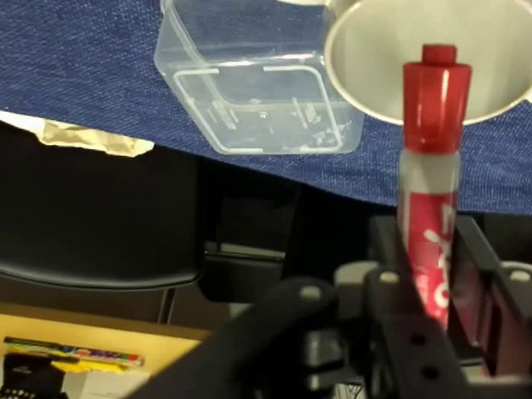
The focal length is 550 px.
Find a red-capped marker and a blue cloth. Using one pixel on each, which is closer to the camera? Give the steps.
Red-capped marker: at (434, 76), depth ≈ 14.5 cm
Blue cloth: at (12, 16), depth ≈ 40.4 cm
Compare the depths: 14.5 < 40.4
Closer to the camera: red-capped marker
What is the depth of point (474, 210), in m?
0.601
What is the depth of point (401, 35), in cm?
21.3
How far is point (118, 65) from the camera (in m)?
0.444
